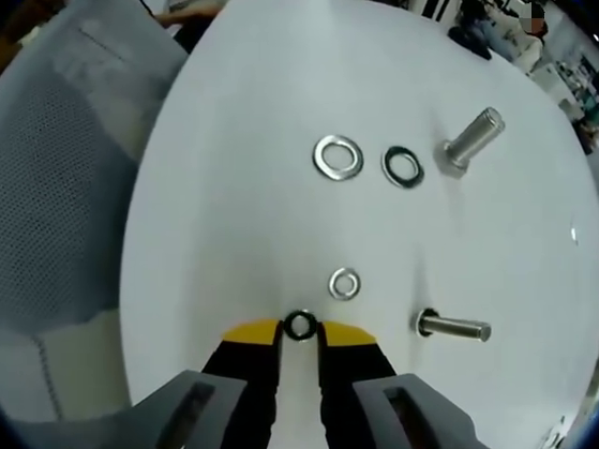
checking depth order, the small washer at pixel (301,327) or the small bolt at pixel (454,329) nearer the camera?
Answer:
small bolt
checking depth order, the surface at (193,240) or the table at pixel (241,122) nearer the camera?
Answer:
surface at (193,240)
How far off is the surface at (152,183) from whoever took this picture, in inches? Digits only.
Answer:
5.7
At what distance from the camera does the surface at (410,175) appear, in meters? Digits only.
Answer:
0.151
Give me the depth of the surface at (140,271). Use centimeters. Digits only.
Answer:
12.6
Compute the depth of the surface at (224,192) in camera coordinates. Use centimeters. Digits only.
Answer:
14.3
